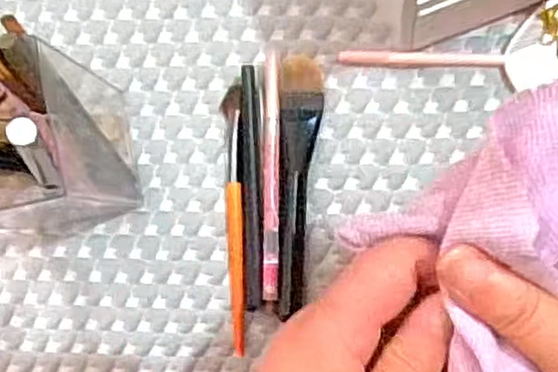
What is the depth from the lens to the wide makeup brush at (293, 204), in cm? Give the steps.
Edge pixels: (301, 56), (300, 309)
True span across the line of sight ≈ 14.1 cm
Span in pixels = √((301 − 300)² + (309 − 56)²) = 253 px
Focal length ≈ 670 px
Distance = focal length × true span ÷ span in pixels = 670 × 14.1 ÷ 253 = 37.3 cm
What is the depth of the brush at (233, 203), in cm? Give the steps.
Edge pixels: (230, 86), (237, 356)
True span across the line of sight ≈ 15.2 cm
Span in pixels = √((237 − 230)² + (356 − 86)²) = 270 px
Distance = focal length × true span ÷ span in pixels = 670 × 15.2 ÷ 270 = 37.7 cm
